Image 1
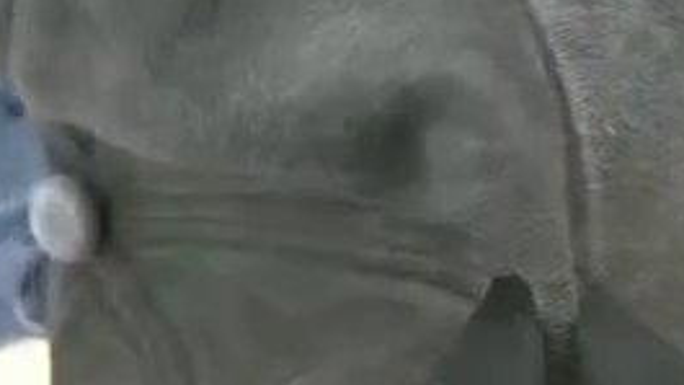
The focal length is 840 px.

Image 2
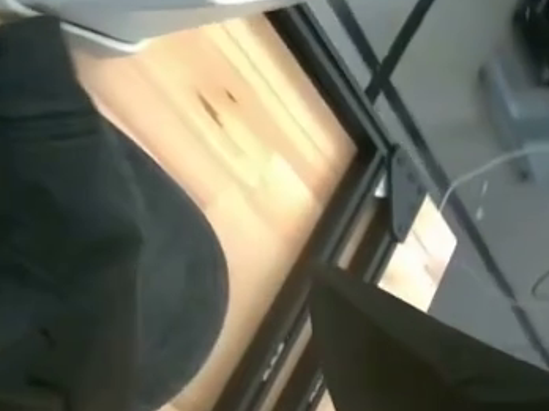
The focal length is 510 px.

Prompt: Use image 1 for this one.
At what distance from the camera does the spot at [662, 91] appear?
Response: Maybe 11.8cm.

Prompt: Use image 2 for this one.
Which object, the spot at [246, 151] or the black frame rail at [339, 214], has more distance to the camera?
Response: The black frame rail at [339, 214] sits farther back.

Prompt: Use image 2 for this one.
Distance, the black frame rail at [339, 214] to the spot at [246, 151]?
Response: Best guess: 10.2cm.

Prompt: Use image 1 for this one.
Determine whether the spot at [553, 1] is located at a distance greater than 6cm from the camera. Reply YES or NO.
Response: YES

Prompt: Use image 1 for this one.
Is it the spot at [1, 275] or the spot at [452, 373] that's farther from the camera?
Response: It's the spot at [1, 275].

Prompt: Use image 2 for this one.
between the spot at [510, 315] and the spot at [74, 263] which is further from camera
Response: Farther: the spot at [510, 315]

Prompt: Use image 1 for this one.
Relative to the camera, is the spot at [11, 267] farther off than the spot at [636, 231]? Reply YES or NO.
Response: YES

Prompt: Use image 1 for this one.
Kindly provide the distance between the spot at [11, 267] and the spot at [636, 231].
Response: I'd say 29.2cm.

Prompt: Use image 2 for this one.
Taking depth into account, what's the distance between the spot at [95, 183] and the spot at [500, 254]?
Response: About 250.8cm, straight-line.

